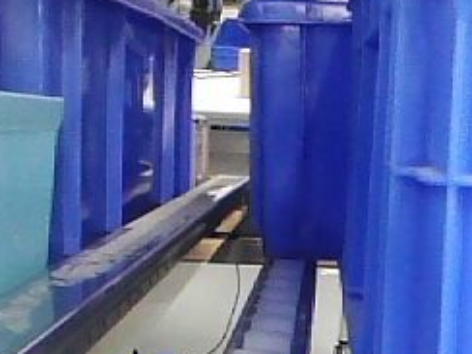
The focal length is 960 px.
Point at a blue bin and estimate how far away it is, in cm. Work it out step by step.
Pixel: (300, 35)
Edge pixels: (295, 1), (306, 258)
Size in pixels = sqrt((306 - 295)**2 + (258 - 1)**2) = 257 px
Physical size ~ 17.6 cm
Depth = focal length * physical size / size in pixels = 960 * 17.6 / 257 = 65.7 cm
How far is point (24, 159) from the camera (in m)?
0.435
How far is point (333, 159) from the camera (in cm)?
66.1
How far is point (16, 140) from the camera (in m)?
0.424
